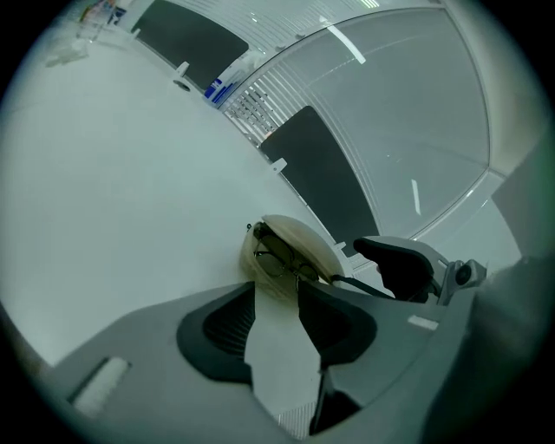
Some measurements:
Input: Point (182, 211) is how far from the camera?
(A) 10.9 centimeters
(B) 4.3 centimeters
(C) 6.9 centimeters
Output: A
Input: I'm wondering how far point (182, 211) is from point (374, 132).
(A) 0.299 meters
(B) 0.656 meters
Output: B
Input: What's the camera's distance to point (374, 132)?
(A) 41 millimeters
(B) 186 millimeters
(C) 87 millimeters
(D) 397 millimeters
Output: D
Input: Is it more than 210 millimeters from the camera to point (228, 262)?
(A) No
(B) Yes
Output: A
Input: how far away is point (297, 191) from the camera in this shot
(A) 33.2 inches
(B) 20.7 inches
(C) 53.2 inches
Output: B
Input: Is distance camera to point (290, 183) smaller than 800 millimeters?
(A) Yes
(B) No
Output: A
